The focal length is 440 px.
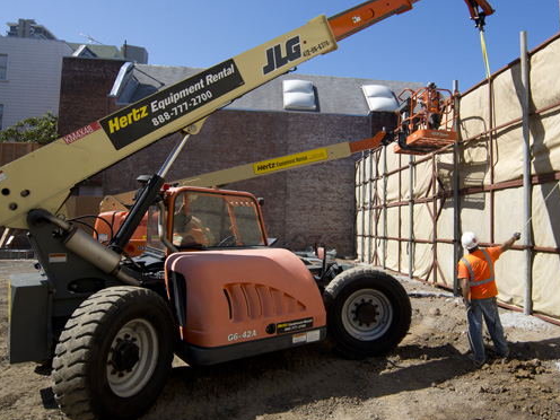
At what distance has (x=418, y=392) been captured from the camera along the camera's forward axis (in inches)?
185

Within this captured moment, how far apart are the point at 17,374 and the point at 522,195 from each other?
325 inches

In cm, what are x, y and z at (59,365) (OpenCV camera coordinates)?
(-173, 123, 374)

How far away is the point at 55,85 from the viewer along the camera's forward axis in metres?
34.8

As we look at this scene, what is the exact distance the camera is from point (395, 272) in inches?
563

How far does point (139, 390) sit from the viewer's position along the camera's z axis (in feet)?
13.6

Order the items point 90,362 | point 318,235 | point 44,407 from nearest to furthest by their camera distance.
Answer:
point 90,362
point 44,407
point 318,235

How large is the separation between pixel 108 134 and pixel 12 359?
231 cm

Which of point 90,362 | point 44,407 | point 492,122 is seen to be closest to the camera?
point 90,362

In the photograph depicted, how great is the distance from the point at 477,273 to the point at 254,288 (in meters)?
2.86

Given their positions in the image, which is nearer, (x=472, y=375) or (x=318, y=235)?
(x=472, y=375)

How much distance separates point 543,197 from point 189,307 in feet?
20.6

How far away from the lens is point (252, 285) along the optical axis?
4.77m

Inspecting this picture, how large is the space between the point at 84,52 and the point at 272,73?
26.8 m

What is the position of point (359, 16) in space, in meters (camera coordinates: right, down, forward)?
(1.27, -3.07, 6.85)

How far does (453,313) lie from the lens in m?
8.19

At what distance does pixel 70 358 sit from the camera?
3723 mm

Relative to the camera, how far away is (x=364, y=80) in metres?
27.5

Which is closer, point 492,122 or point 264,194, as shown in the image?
point 492,122

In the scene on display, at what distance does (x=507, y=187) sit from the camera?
8.27 meters

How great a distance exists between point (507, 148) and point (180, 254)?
6835 millimetres

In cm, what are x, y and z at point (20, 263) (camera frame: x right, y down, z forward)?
(-1026, 212, 1899)
